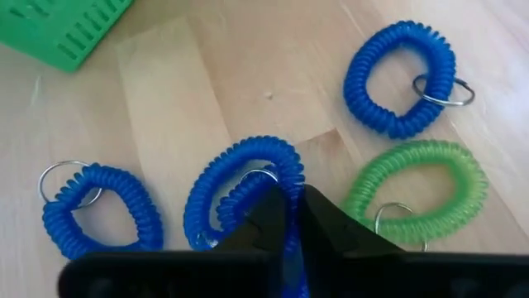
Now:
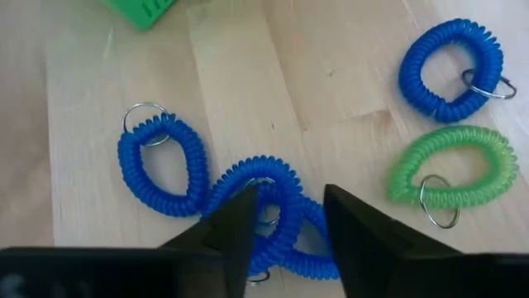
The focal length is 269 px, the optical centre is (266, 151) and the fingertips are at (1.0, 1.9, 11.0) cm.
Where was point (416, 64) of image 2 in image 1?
[359, 76]
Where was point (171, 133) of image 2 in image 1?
[103, 185]
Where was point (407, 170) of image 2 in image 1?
[359, 201]
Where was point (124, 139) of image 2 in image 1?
[48, 211]
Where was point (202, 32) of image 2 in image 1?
[133, 68]
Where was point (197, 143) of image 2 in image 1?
[136, 186]
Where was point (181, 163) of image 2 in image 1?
[124, 212]
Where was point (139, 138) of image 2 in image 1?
[66, 204]
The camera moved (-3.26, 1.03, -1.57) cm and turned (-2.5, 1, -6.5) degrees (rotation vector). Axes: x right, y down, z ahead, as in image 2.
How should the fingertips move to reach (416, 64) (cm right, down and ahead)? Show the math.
Match in image 1: (359, 76)
Lens distortion: small
With the camera's turn undone = (359, 76) rotated by (2.5, -1, 6.5) degrees = (363, 75)
Shift in x = 363 - 416 = -53 px
Pixels from centre = 363 - 266 = 97 px
Depth = (focal length · move right - pixels from centre · move ahead) / shift = (269 · (-3.26) - 97 · (-1.57)) / (-53) = (-876.94 - (-152.29)) / (-53) = -724.65 / (-53) = 13.7 cm
Right of the camera = (x - centre x) · depth / focal length = (416 - 266) · 13.7 / 269 = 7.6 cm
Down from the camera = (y - centre y) · depth / focal length = (64 - 151) · 13.7 / 269 = -4.4 cm
From the fingertips = (right, down, depth) - fingertips = (7.6, -4.4, 13.7) - (1.0, 1.9, 11.0) = (6.6, -6.3, 2.7) cm
Would closing now pinch that exact spot? no
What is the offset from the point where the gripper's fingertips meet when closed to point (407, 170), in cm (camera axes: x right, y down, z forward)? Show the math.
Match in image 1: (359, 201)
Lens distortion: small
With the camera's turn undone = (359, 201) rotated by (2.5, -1, 6.5) degrees = (348, 198)
Shift in x = 348 - 407 = -59 px
Pixels from centre = 348 - 266 = 82 px
Depth = (focal length · move right - pixels from centre · move ahead) / shift = (269 · (-3.26) - 82 · (-1.57)) / (-59) = (-876.94 - (-128.74)) / (-59) = -748.2 / (-59) = 12.7 cm
Right of the camera = (x - centre x) · depth / focal length = (407 - 266) · 12.7 / 269 = 6.7 cm
Down from the camera = (y - centre y) · depth / focal length = (170 - 151) · 12.7 / 269 = 0.9 cm
From the fingertips = (right, down, depth) - fingertips = (6.7, 0.9, 12.7) - (1.0, 1.9, 11.0) = (5.7, -1.0, 1.7) cm
Would closing now pinch that exact spot? no
